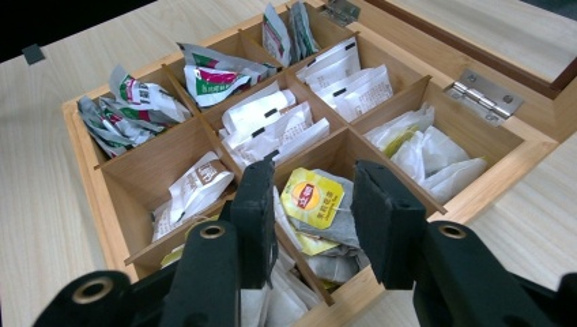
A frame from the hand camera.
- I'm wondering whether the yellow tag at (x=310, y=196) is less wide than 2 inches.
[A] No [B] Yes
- B
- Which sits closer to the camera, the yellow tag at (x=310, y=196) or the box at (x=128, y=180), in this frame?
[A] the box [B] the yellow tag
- B
